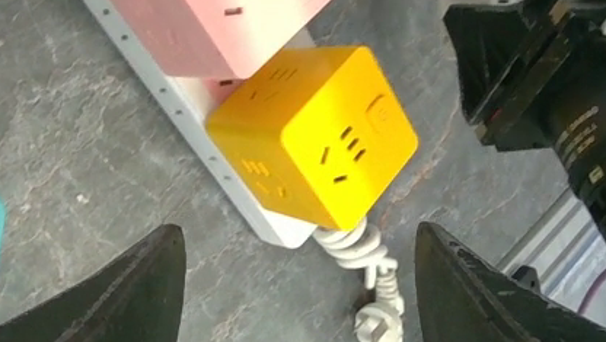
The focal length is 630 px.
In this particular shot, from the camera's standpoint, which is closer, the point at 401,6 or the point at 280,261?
the point at 280,261

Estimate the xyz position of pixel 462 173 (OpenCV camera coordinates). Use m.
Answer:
(0.118, 0.002, 0.467)

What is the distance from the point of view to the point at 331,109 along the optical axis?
253 millimetres

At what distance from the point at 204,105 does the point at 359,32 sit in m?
0.137

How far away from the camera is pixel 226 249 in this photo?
1.105 ft

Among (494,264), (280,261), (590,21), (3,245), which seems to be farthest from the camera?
(494,264)

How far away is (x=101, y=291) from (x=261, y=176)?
179mm

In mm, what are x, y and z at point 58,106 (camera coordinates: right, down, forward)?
(-106, -28, 272)

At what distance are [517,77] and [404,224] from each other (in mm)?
165

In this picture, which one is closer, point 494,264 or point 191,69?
point 191,69

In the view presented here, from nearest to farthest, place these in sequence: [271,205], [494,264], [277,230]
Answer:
[271,205]
[277,230]
[494,264]

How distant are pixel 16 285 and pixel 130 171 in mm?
70

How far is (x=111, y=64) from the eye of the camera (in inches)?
11.20

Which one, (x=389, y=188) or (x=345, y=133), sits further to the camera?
(x=389, y=188)

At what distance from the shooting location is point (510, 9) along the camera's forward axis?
0.300m

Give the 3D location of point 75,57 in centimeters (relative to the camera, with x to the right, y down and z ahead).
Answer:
(-10.0, -5.0, 27.4)

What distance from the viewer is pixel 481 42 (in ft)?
1.074

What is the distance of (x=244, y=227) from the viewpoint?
0.343 metres

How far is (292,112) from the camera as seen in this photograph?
247mm

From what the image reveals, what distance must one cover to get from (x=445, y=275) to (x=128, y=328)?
0.183 feet

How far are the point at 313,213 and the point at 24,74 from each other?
134 mm

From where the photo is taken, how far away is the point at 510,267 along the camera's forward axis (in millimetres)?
524

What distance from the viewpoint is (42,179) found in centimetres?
27.1
